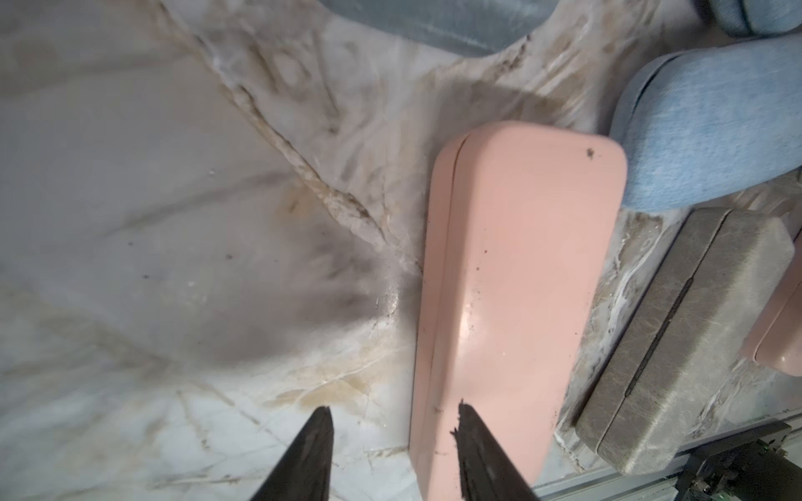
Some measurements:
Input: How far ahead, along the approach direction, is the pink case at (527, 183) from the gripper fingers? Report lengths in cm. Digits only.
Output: 2.8
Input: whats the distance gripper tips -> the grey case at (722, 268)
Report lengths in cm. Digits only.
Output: 19.5
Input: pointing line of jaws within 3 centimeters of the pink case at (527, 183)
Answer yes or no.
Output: No.
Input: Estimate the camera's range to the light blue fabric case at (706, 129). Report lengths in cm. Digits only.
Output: 10.7
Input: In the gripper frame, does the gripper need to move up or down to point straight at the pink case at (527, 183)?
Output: up
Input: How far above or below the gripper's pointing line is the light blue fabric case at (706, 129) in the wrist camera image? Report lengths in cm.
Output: up by 8.1
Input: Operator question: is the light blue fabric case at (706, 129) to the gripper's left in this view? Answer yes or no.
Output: No.
